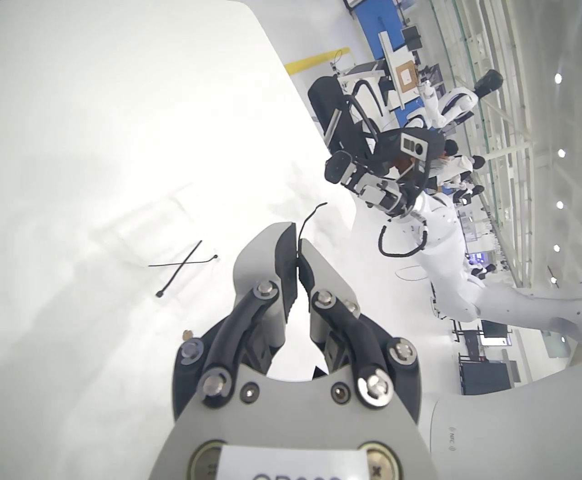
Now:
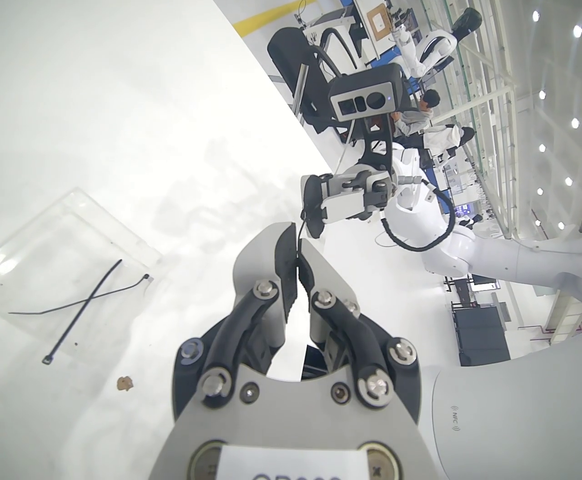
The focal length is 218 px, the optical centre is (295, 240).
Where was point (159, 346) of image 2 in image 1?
[212, 312]
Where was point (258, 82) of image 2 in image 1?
[303, 121]
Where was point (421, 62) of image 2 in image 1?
[442, 114]
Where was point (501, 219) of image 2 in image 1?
[515, 272]
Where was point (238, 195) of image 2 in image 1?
[280, 208]
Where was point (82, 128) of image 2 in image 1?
[186, 141]
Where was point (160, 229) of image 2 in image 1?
[224, 223]
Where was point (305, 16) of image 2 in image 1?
[339, 65]
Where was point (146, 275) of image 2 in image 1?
[211, 256]
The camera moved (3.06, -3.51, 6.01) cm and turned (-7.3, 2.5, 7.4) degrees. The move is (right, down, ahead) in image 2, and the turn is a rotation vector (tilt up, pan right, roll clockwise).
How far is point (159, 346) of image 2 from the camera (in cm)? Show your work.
Match in image 1: (212, 312)
Lens distortion: too large to triangulate
Estimated depth ≈ 20.3 cm
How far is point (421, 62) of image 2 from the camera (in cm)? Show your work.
Match in image 1: (442, 114)
Lens distortion: too large to triangulate
Estimated depth ≈ 181.6 cm
